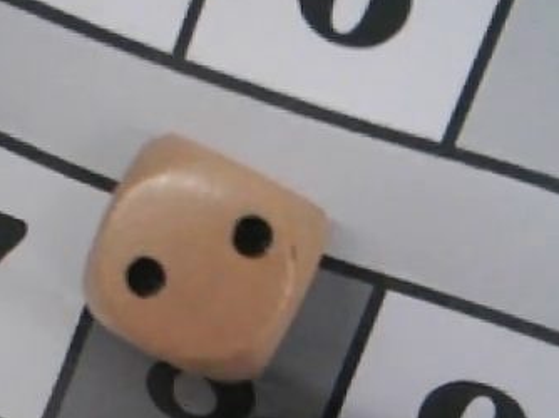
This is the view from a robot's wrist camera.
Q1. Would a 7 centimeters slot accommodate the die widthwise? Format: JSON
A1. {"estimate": true}

